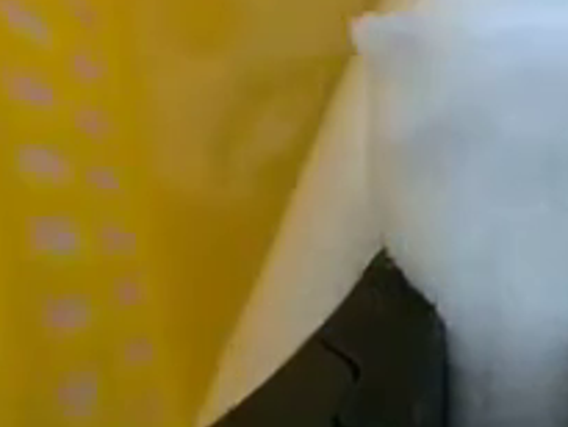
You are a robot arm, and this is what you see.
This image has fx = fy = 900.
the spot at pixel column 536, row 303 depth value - 79 millimeters.
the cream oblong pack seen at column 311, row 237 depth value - 105 millimeters.
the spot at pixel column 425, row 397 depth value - 67 millimeters.
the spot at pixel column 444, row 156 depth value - 78 millimeters.
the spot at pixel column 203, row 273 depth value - 127 millimeters.
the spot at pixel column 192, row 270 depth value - 127 millimeters.
